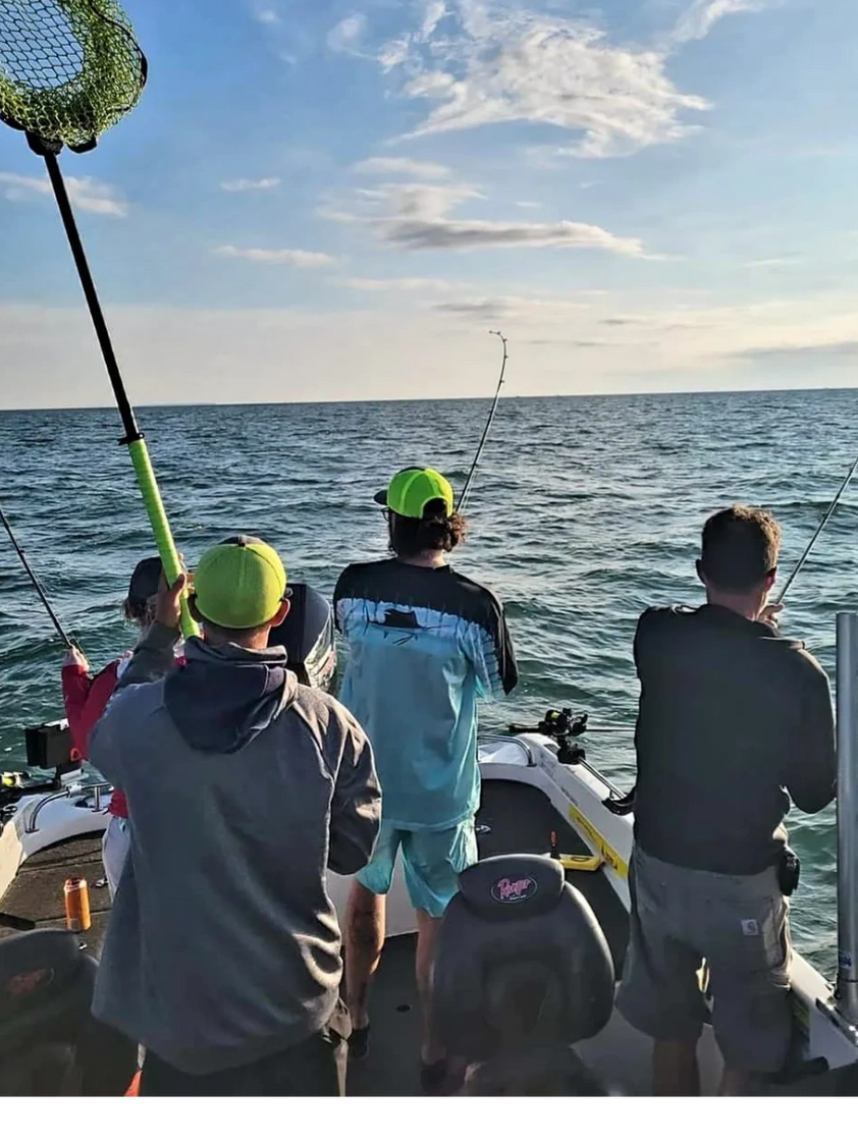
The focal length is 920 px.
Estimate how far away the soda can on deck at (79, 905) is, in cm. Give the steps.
Edges: (74, 878), (79, 933)
Actual span ~ 23.2 cm
Apparent span = sqrt((79 - 74)**2 + (933 - 878)**2) = 55 px
Depth = focal length * actual span / apparent span = 920 * 23.2 / 55 = 388.1 cm
